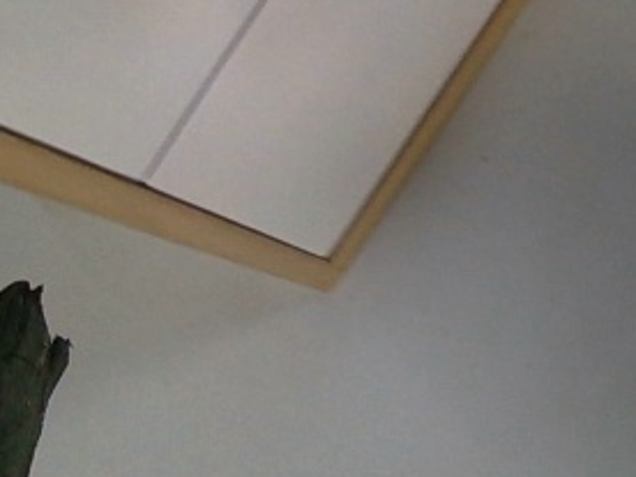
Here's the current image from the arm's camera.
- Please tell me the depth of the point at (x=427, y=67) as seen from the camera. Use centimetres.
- The point at (x=427, y=67) lies at roughly 32.5 centimetres from the camera.
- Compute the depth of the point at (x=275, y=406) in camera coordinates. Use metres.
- In camera coordinates, the point at (x=275, y=406) has a depth of 0.373 metres.
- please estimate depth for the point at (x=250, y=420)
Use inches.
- The point at (x=250, y=420) appears at a camera distance of 14.9 inches.
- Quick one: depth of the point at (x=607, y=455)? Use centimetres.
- The range from the camera to the point at (x=607, y=455) is 30.1 centimetres.
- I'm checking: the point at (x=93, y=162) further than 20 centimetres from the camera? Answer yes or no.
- Yes
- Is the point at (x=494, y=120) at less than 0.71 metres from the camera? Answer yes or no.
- Yes
